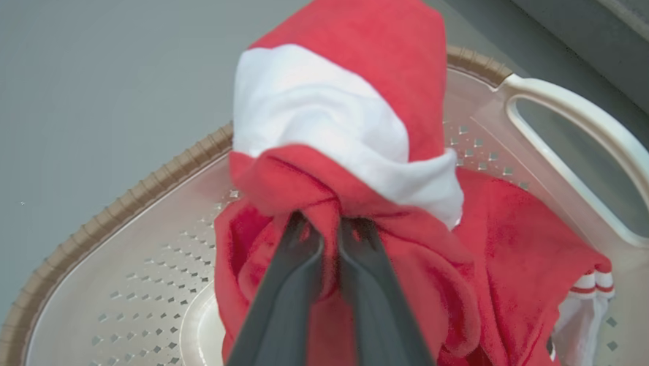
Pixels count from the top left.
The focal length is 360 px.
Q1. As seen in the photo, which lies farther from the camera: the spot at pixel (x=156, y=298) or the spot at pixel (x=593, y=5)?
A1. the spot at pixel (x=593, y=5)

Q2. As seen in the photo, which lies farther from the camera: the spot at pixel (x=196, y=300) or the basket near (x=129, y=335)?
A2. the spot at pixel (x=196, y=300)

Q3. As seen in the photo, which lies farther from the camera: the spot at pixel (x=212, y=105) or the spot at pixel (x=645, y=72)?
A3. the spot at pixel (x=212, y=105)

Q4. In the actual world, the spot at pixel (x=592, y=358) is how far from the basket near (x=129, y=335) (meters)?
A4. around 0.272 m

